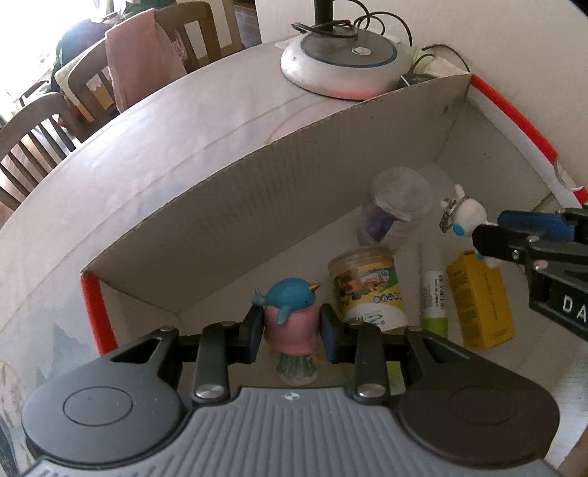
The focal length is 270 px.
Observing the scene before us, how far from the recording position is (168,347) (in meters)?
0.080

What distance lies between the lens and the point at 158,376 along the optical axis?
6.2 centimetres

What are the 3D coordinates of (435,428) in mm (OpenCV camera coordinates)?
(31, 38, 42)

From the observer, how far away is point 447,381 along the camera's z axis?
56 millimetres

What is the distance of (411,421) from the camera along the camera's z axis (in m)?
0.045

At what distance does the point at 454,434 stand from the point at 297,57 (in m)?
0.303

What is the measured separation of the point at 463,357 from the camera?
0.227ft

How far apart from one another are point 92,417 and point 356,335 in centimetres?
9.5

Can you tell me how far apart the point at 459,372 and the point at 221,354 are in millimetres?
72

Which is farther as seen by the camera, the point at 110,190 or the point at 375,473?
the point at 110,190

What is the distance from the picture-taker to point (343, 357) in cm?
9.9

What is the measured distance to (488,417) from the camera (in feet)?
0.133

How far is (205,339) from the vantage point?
9.0 centimetres

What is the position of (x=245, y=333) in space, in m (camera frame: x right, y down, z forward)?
(-0.018, 0.035, 0.106)

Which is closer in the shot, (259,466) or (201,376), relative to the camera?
(259,466)

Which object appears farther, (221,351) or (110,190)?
(110,190)

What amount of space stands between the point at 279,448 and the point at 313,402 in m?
0.016

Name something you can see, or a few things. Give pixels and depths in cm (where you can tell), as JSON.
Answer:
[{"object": "blue narwhal", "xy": [290, 312], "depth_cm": 12.6}, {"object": "clear lidded jar", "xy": [397, 206]}, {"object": "open cardboard box", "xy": [257, 191]}, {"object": "yellow carton", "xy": [481, 305]}, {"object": "yellow-green labelled tub", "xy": [366, 290]}]
